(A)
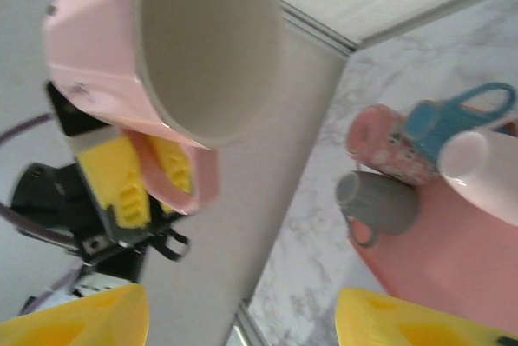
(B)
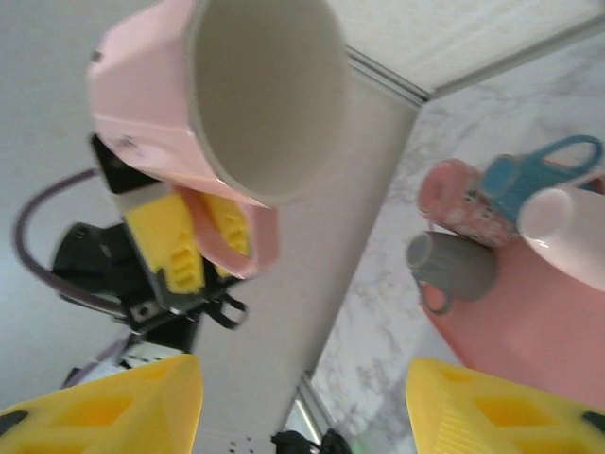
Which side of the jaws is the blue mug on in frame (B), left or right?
right
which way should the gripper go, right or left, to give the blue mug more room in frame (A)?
left
